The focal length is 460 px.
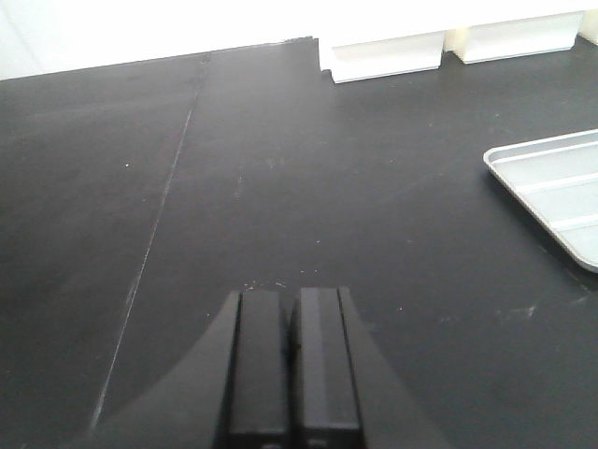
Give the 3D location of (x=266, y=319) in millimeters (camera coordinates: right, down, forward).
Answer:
(-5, 25, 102)

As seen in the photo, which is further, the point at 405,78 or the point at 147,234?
the point at 405,78

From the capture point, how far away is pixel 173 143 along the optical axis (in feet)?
1.653

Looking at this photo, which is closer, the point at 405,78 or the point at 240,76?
the point at 405,78

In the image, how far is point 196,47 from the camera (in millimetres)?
750

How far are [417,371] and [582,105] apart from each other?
350 mm

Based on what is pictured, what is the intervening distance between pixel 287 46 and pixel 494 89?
1.117 ft

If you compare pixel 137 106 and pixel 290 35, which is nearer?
pixel 137 106

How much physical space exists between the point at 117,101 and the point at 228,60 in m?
0.180

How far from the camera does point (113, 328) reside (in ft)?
0.982

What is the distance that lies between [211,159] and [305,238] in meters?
0.166

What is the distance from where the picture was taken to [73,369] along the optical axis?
0.910 feet

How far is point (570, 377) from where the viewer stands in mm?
232

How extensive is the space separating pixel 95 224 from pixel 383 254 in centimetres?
24.5

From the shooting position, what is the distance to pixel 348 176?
405 millimetres

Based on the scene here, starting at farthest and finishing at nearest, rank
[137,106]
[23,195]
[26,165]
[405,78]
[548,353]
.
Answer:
[137,106], [405,78], [26,165], [23,195], [548,353]

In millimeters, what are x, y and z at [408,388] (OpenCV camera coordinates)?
(61, 94, 240)

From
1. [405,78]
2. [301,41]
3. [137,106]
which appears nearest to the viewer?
[405,78]

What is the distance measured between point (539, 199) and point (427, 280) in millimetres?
115

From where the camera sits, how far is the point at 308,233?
0.350 metres

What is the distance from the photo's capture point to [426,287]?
11.47 inches

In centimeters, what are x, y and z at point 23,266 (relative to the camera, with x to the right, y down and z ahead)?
(-20.9, 4.7, 36.4)

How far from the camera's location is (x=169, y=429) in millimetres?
65
